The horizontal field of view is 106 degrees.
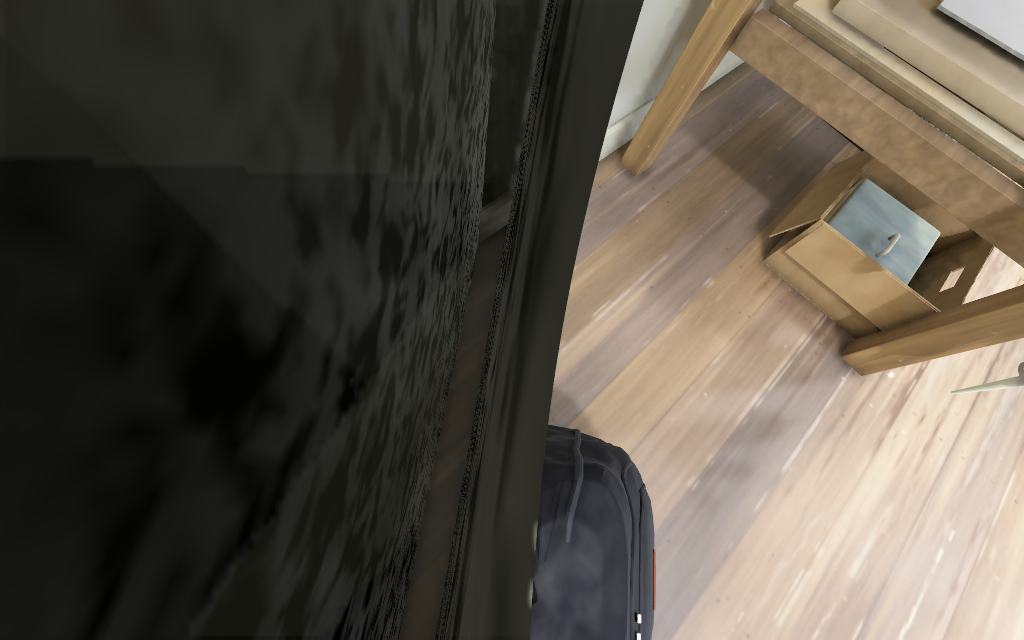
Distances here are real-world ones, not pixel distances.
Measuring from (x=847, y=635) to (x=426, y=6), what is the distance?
1047mm

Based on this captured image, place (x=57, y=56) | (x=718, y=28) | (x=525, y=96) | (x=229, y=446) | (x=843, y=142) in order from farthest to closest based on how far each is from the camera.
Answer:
(x=843, y=142), (x=718, y=28), (x=525, y=96), (x=229, y=446), (x=57, y=56)

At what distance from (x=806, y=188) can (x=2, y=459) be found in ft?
4.546

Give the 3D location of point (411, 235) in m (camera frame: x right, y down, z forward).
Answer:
(-0.060, -0.050, 0.231)

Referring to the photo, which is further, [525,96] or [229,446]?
[525,96]

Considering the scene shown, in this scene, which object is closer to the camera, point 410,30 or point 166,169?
point 166,169

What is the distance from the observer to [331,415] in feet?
0.498

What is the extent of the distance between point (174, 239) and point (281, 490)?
0.087 metres

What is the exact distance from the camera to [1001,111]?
573 mm

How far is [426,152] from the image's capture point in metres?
0.233

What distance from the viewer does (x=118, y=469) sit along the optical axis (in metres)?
0.062

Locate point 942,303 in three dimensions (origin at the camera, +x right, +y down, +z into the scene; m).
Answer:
(0.888, -0.034, 0.801)

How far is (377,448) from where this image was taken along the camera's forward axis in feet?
0.785

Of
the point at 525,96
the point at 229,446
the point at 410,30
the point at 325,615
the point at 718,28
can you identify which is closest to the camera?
the point at 229,446

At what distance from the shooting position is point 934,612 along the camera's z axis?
27.53 inches

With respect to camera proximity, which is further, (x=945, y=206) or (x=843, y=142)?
(x=843, y=142)

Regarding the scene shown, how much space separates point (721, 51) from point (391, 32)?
812 millimetres

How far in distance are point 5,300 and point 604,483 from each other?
0.394 m

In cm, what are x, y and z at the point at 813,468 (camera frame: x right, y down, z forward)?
(59.9, 29.5, 77.2)

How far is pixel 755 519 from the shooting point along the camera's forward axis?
72.2 centimetres

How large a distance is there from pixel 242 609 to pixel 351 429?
7.8cm

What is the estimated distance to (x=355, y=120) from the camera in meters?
0.127

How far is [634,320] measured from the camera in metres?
0.847
